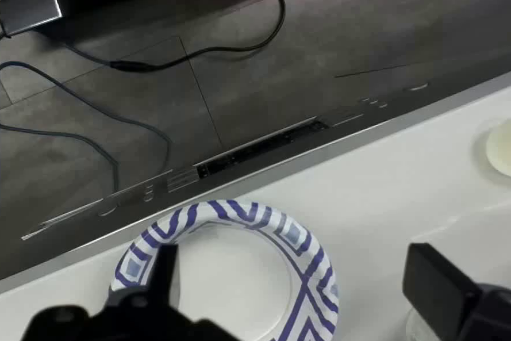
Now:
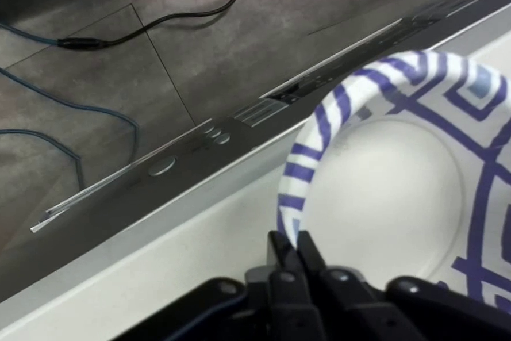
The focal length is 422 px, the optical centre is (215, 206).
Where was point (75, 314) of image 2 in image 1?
[9, 306]
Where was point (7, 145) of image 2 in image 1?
[59, 145]
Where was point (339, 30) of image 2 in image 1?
[372, 73]
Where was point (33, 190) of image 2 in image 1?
[75, 186]
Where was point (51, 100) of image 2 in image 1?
[100, 111]
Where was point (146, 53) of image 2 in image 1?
[187, 79]
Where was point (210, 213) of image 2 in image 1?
[100, 256]
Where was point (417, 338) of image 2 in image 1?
on the gripper
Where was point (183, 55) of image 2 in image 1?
[219, 83]
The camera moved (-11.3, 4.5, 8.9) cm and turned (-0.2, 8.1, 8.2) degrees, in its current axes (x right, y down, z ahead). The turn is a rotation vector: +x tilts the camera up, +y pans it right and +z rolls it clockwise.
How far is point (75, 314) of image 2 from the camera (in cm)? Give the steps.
In image 1: (9, 306)
Lens distortion: small
With the camera's turn undone = (9, 306) rotated by (0.2, -8.1, -8.2) degrees = (-52, 348)
Disparity in x = -52 − 75 = -127 px
Pixels from centre = -52 − 215 = -267 px
Depth = (focal length × move right − pixels from centre × move ahead) ÷ disparity = (422 × (-11.3) − (-267) × 8.9) ÷ (-127) = (-4768.6 − (-2376.3)) ÷ (-127) = -2392.3 ÷ (-127) = 18.8 cm
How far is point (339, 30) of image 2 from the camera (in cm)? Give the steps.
In image 1: (372, 73)
Lens distortion: small
With the camera's turn undone = (372, 73) rotated by (0.2, -8.1, -8.2) degrees = (288, 60)
Disparity in x = 288 − 339 = -51 px
Pixels from centre = 288 − 215 = 73 px
Depth = (focal length × move right − pixels from centre × move ahead) ÷ disparity = (422 × (-11.3) − 73 × 8.9) ÷ (-51) = (-4768.6 − 649.7) ÷ (-51) = -5418.3 ÷ (-51) = 106.2 cm
